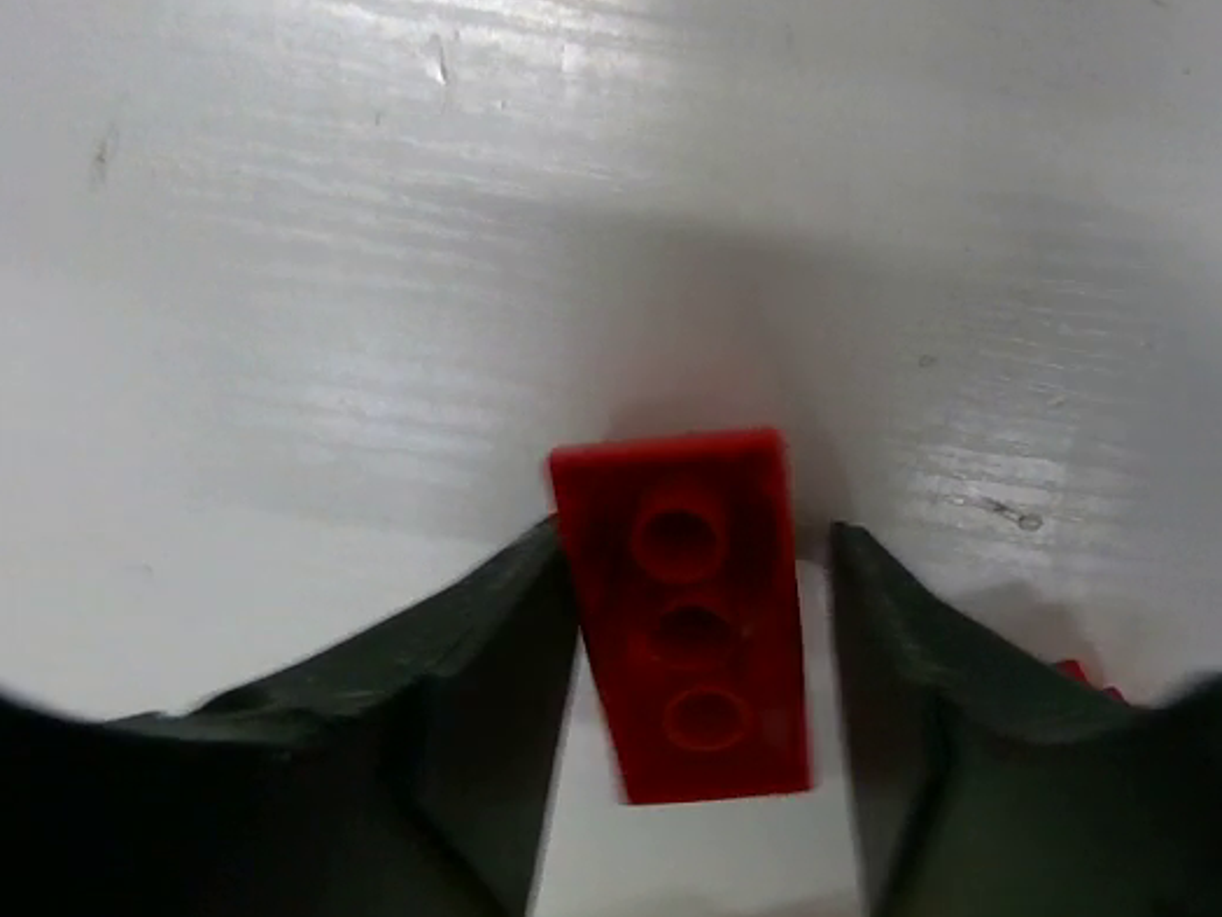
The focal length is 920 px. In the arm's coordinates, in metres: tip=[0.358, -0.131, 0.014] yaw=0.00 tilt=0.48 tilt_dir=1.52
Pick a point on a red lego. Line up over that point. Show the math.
Red lego: pixel (675, 528)
Where the gripper would land: (702, 540)
Error right in the image: about -0.003 m
Error up in the image: about 0.013 m
Image right, in the arm's axes = (cos(yaw), sin(yaw)) = (cos(0.00), sin(0.00)) = (1.000, 0.000)
Image up, in the arm's axes = (-sin(yaw), cos(yaw)) = (0.000, 1.000)
Move = error right * image right + error up * image up = -0.003 * (1.000, 0.000) + 0.013 * (0.000, 1.000) = (-0.003, 0.013) m
Target = tip + move = (0.358, -0.131) + (-0.003, 0.013) = (0.355, -0.118) m
Length of the move = sqrt((-0.003)^2 + 0.013^2) = 0.013 m
Already lined up (within 0.02 m)? 0.013 < 0.02, so yes
